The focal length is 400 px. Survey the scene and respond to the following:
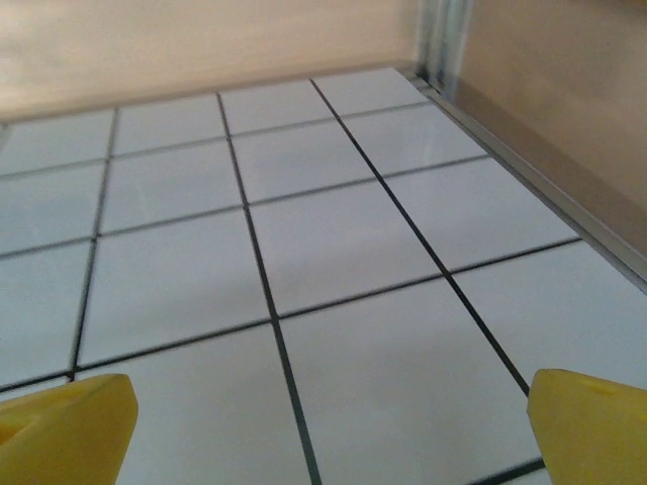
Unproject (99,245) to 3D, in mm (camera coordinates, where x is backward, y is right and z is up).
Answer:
(-255, -144, 1)

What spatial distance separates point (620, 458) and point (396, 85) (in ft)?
1.32

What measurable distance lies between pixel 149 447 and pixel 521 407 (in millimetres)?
159

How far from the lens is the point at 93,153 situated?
1.105 feet

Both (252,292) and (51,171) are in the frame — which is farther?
(51,171)

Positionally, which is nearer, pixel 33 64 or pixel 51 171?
pixel 51 171

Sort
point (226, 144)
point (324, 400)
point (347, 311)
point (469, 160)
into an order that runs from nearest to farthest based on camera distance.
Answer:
point (324, 400), point (347, 311), point (469, 160), point (226, 144)

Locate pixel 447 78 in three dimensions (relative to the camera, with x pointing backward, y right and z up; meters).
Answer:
(-0.472, 0.148, 0.200)

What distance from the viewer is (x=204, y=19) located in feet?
1.28

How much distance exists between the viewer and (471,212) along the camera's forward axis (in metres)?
0.27

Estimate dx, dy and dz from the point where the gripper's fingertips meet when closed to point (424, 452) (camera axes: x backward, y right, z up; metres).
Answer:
(-0.067, 0.039, -0.049)

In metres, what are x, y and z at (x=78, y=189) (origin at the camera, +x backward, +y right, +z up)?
(-0.300, -0.185, 0.043)

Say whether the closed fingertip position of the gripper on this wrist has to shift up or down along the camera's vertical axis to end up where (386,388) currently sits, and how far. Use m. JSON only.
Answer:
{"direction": "down", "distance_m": 0.030}

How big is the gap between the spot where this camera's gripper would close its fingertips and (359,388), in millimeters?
94

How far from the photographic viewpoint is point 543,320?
20.3 cm

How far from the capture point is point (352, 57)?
1.506ft

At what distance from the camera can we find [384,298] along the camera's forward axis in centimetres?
21.7

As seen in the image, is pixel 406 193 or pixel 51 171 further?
pixel 51 171

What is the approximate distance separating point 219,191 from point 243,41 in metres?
0.21

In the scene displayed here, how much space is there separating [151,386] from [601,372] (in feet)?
0.68

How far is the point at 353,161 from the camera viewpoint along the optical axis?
1.032ft

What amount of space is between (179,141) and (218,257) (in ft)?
0.50

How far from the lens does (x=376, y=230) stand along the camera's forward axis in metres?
0.26

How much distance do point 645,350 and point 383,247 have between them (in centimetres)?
13.9

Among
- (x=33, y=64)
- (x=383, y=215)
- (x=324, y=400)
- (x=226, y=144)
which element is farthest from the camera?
(x=33, y=64)

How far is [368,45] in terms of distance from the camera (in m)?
0.46

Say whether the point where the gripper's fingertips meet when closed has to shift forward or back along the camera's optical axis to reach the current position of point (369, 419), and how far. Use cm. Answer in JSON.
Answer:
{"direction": "forward", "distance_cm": 7.8}
